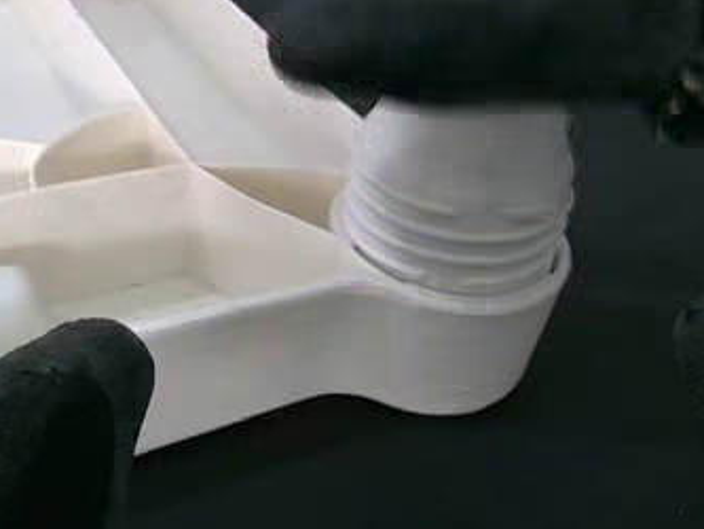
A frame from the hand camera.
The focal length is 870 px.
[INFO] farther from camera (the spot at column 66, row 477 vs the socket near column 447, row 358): The socket near column 447, row 358
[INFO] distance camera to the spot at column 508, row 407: 0.218 metres
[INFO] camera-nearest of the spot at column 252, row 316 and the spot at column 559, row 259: The spot at column 252, row 316
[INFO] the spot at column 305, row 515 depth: 0.185 metres
